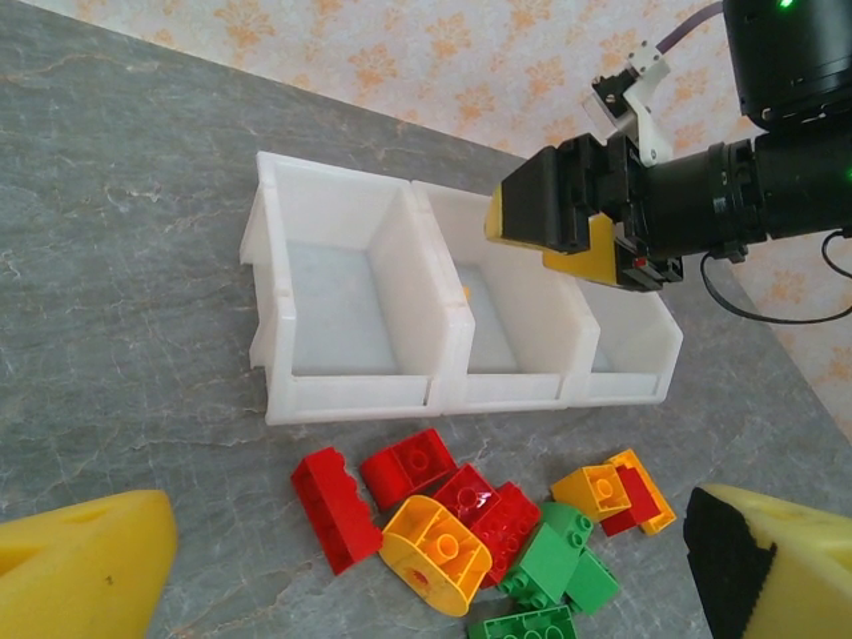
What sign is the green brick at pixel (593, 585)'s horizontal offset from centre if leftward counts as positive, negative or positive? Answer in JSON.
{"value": "negative"}
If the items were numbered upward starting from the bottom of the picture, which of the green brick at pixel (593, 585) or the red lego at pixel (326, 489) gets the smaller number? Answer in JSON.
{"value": "the green brick"}
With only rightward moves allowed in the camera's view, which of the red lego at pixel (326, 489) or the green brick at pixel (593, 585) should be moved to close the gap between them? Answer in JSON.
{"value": "the red lego"}
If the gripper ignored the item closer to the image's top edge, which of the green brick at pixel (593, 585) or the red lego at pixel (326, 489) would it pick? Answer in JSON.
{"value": "the green brick"}
